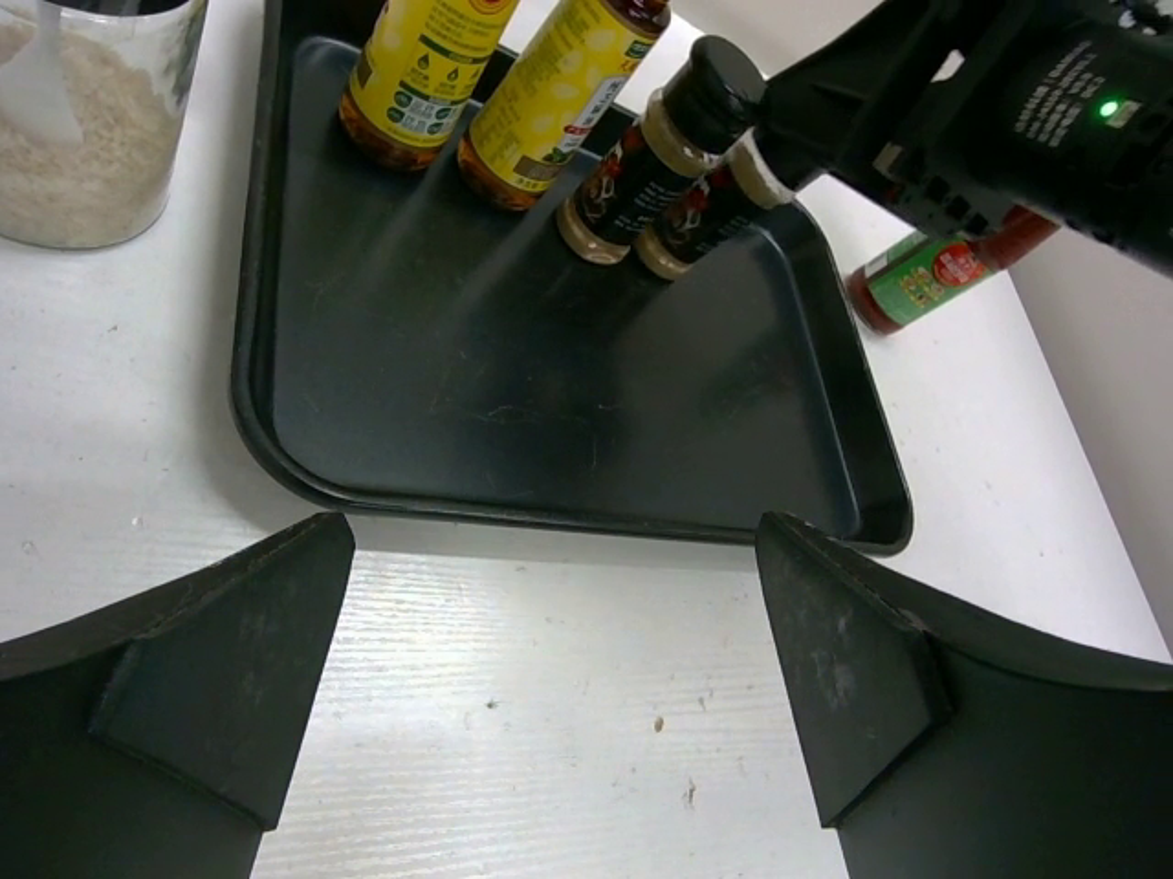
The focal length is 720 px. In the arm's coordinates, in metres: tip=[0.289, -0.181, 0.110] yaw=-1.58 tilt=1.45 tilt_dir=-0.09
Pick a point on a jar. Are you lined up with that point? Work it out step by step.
Jar: at (107, 65)
Where the gripper would land, going straight down: (373, 639)
Error right in the picture ≈ -0.109 m
Error up in the picture ≈ 0.098 m
Picture right, in the arm's axes = (cos(yaw), sin(yaw)) = (cos(-1.58), sin(-1.58)) = (-0.009, -1.000)
Picture up, in the arm's axes = (-sin(yaw), cos(yaw)) = (1.000, -0.009)
Move = error right × picture right + error up × picture up = -0.109 × (-0.009, -1.000) + 0.098 × (1.000, -0.009) = (0.099, 0.108) m
New position = tip + move = (0.289, -0.181) + (0.099, 0.108) = (0.388, -0.073) m
Distance to move = √(0.099² + 0.108²) = 0.147 m
Lined up (within 0.02 m)? 0.147 ≥ 0.02, so no
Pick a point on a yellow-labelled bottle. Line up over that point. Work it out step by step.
Yellow-labelled bottle: at (426, 55)
Where the gripper would land, going straight down: (373, 639)
Error right in the picture ≈ -0.035 m (as if seen from straight overhead; perspective puts the point's pixel right of the landing spot)
Error up in the picture ≈ 0.188 m
Picture right, in the arm's axes = (cos(yaw), sin(yaw)) = (cos(-1.58), sin(-1.58)) = (-0.009, -1.000)
Picture up, in the arm's axes = (-sin(yaw), cos(yaw)) = (1.000, -0.009)
Move = error right × picture right + error up × picture up = -0.035 × (-0.009, -1.000) + 0.188 × (1.000, -0.009) = (0.188, 0.033) m
New position = tip + move = (0.289, -0.181) + (0.188, 0.033) = (0.477, -0.148) m
Distance to move = √(0.188² + 0.033²) = 0.191 m
Lined up already (within 0.02 m)? 0.191 ≥ 0.02, so no
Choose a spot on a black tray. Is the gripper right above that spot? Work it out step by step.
Black tray: at (437, 365)
Where the gripper would land, going straight down: (373, 639)
Error right in the picture ≈ 0.007 m
Error up in the picture ≈ 0.105 m
Picture right, in the arm's axes = (cos(yaw), sin(yaw)) = (cos(-1.58), sin(-1.58)) = (-0.009, -1.000)
Picture up, in the arm's axes = (-sin(yaw), cos(yaw)) = (1.000, -0.009)
Move = error right × picture right + error up × picture up = 0.007 × (-0.009, -1.000) + 0.105 × (1.000, -0.009) = (0.105, -0.008) m
New position = tip + move = (0.289, -0.181) + (0.105, -0.008) = (0.394, -0.189) m
Distance to move = √(0.105² + (-0.008)²) = 0.105 m
Lined up (within 0.02 m)? 0.105 ≥ 0.02, so no
